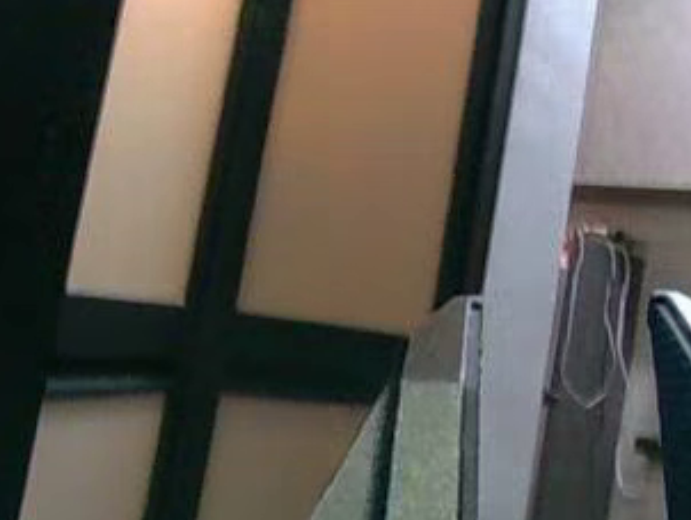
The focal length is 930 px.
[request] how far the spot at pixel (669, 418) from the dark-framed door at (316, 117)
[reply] 94.4 cm
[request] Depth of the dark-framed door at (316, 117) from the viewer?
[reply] 101.7 cm
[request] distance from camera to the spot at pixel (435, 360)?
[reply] 9.2 cm
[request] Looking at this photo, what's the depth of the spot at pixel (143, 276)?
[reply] 91.2 cm
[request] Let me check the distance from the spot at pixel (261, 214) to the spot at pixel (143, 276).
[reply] 14.3 cm
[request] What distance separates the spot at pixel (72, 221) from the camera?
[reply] 50.0 cm
